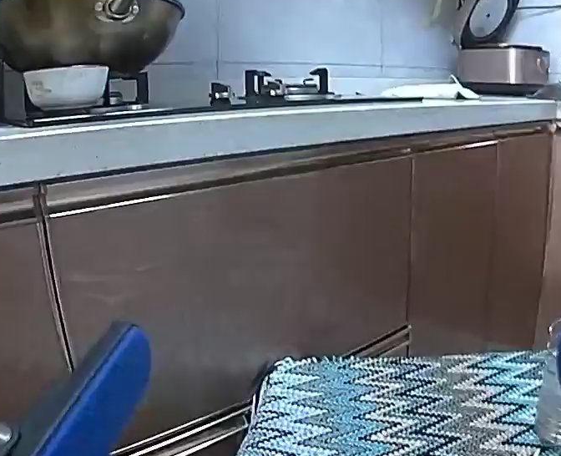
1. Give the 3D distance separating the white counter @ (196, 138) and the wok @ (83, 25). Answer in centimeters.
24.1
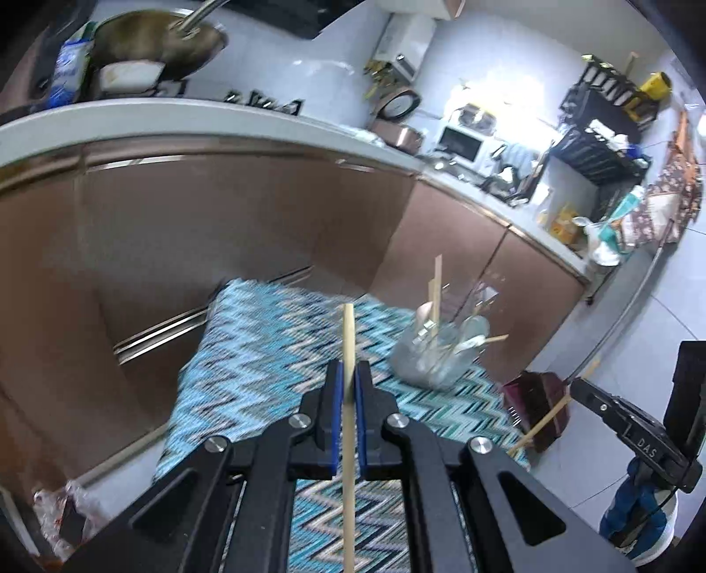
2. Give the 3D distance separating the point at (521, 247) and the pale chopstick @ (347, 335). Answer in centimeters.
110.6
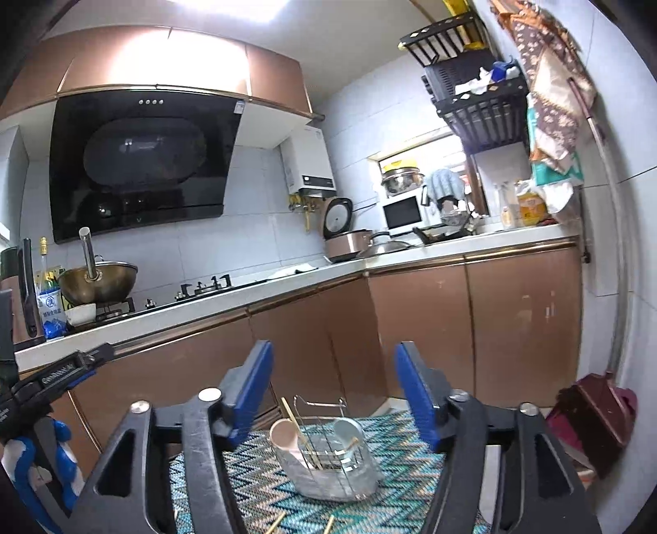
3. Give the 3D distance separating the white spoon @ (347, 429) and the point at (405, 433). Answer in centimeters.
19.4
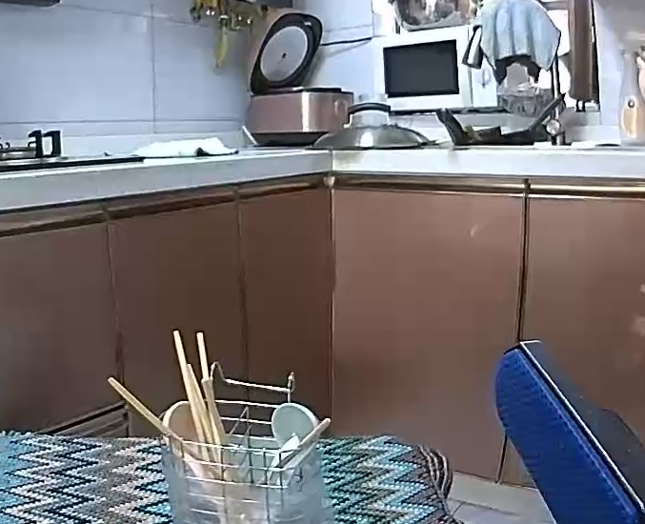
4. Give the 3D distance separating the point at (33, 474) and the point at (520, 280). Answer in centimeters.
89.9
